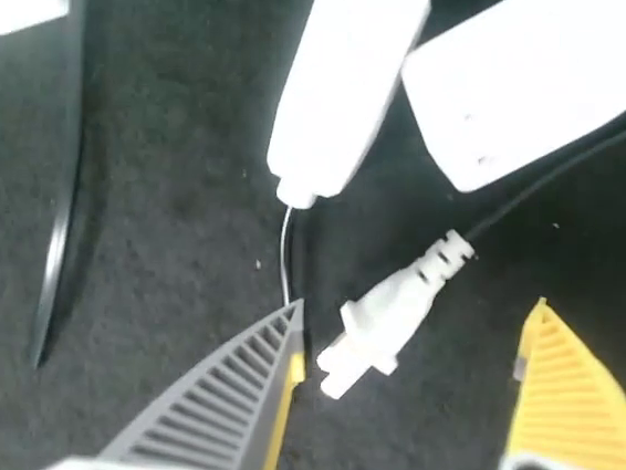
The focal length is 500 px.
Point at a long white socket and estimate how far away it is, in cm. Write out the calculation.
Pixel: (347, 84)
Opposite edges: (289, 70), (389, 104)
Size in pixels = √((389 - 289)² + (104 - 70)²) = 106 px
True size ≈ 2.3 cm
Depth = focal length · true size / size in pixels = 500 · 2.3 / 106 = 10.8 cm
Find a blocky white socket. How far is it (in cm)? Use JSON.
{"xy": [541, 77], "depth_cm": 10.4}
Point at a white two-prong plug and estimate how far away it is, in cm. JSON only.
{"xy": [381, 316], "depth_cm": 12.9}
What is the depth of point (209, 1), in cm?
13.4
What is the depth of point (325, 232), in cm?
14.2
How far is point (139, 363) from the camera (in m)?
0.162
